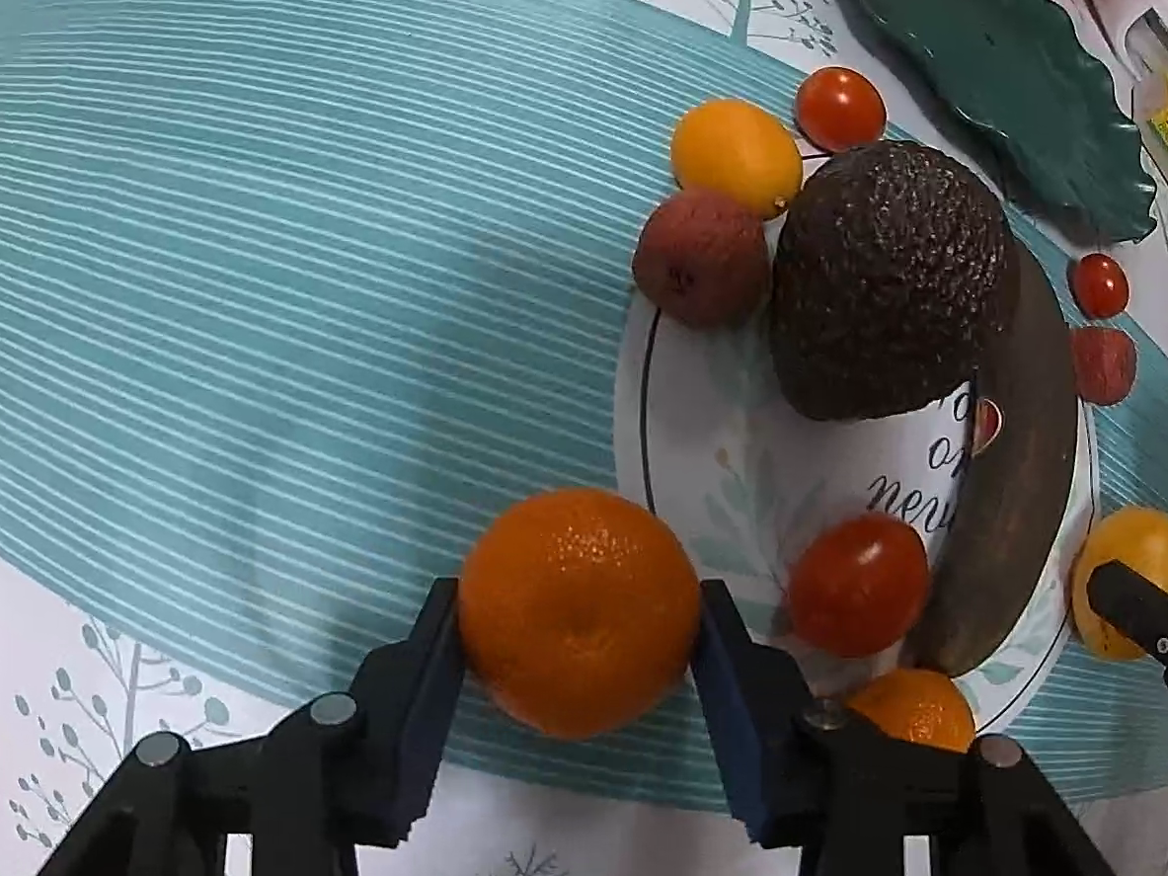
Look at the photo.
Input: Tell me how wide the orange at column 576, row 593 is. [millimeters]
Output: About 43 mm across.
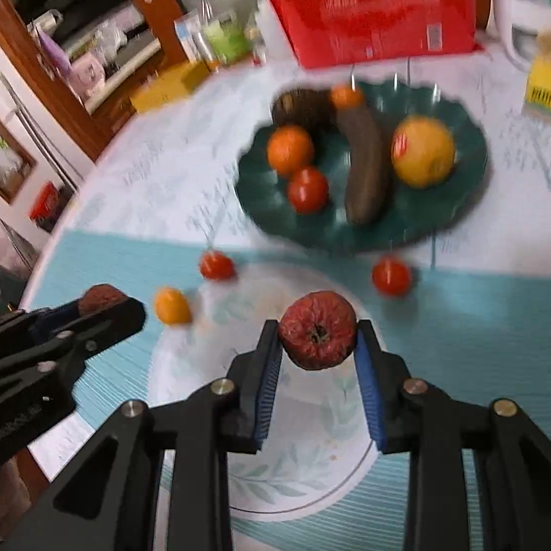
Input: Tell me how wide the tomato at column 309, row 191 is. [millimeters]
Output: About 35 mm across.
